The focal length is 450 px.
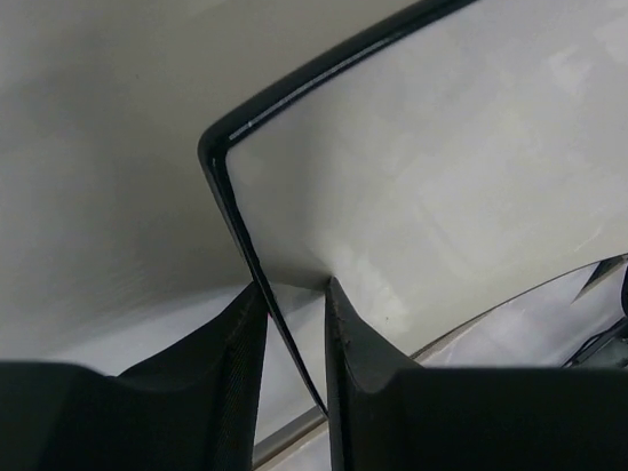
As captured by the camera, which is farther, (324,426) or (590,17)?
(324,426)

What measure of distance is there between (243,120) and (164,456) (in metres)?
0.078

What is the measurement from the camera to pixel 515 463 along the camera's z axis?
3.0 cm

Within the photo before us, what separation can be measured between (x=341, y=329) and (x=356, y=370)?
2.3cm

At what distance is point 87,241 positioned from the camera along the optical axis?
0.108 m

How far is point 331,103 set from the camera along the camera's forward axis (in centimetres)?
12.0

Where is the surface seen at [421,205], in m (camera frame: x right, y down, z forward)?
(0.043, -0.012, 0.179)

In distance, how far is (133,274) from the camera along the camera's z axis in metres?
0.123

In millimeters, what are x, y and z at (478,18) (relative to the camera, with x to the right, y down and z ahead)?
(48, -64, 131)

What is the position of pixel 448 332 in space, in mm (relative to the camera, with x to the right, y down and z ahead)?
(88, 63, 293)

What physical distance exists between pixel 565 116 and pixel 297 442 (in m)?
0.222

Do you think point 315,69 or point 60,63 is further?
point 315,69

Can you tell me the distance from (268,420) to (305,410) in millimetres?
28

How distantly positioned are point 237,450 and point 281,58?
3.33 inches

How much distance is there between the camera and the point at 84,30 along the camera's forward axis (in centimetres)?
8.0

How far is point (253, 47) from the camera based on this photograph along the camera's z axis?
0.099m

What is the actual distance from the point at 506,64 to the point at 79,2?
13.1 cm

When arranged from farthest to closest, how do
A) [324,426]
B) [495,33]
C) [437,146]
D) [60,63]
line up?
1. [324,426]
2. [437,146]
3. [495,33]
4. [60,63]

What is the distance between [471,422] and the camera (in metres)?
0.032

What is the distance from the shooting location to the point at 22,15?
0.074 metres

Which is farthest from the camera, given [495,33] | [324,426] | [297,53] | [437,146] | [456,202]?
[324,426]

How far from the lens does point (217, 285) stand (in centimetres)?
14.4

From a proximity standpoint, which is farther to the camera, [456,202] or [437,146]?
[456,202]
